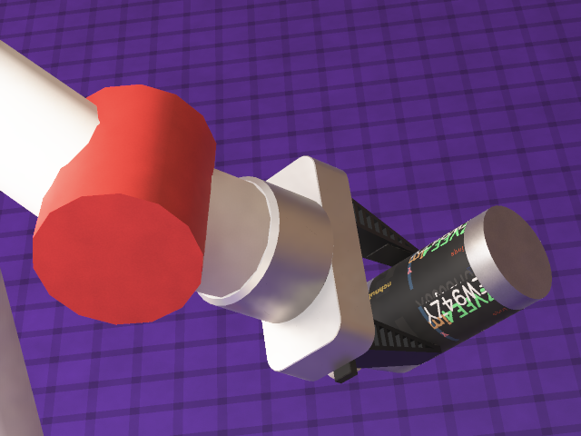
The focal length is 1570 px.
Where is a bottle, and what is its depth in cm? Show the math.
Position in the image: (463, 282)
Edge pixels: (393, 326), (539, 239)
Span in pixels = √((539 - 393)² + (326 - 239)²) = 170 px
Actual span ≈ 10.1 cm
Depth = focal length × actual span / span in pixels = 1570 × 10.1 / 170 = 93.3 cm
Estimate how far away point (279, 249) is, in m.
0.83
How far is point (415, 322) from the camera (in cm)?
92.5
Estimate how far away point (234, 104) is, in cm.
178.9
